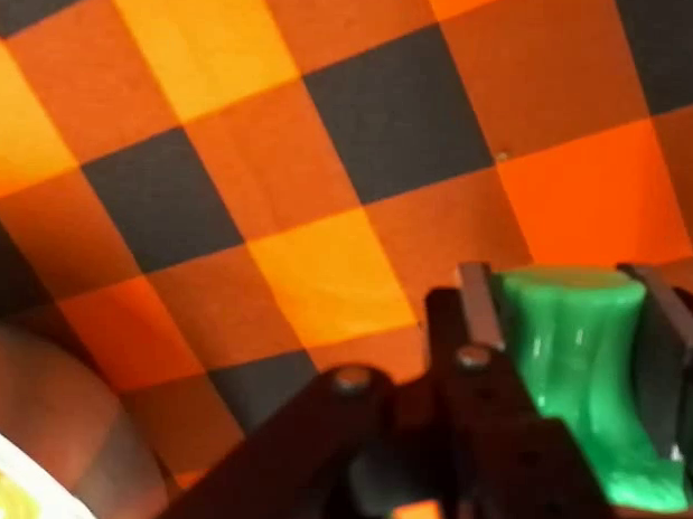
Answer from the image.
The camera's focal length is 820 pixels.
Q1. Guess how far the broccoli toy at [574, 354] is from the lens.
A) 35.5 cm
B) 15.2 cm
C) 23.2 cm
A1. B)

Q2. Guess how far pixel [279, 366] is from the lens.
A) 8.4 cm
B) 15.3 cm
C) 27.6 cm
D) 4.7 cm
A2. C)

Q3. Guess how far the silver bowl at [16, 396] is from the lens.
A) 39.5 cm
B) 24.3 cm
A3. B)

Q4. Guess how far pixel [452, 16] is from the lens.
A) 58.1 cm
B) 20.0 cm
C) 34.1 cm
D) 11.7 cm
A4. B)

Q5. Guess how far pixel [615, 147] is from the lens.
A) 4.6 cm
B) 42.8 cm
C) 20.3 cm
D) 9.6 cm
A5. C)

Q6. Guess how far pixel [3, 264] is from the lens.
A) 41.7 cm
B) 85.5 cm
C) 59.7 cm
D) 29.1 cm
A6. D)

